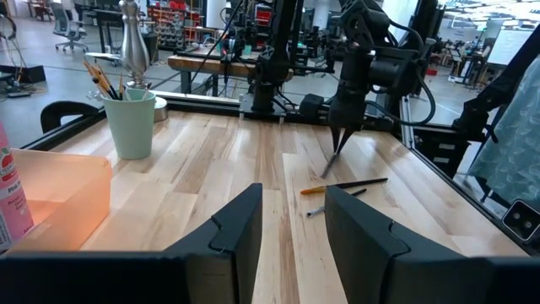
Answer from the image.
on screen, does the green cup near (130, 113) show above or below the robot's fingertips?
In the picture, the green cup near (130, 113) is above the robot's fingertips.
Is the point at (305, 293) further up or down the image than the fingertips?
The point at (305, 293) is further down in the image.
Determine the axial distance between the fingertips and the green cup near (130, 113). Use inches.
13.1 inches ahead.
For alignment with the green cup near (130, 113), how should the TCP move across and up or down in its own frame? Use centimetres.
The sideways and vertical offset from the gripper's axis to the green cup near (130, 113) is 23.7 centimetres left and 3.0 centimetres down.
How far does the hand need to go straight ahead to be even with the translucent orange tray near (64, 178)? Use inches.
8.5 inches or so.
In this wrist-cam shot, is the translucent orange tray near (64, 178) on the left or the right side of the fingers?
Left, that's it.
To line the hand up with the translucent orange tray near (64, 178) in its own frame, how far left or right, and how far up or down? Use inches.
Move the gripper 10.8 inches left and 3.5 inches down.
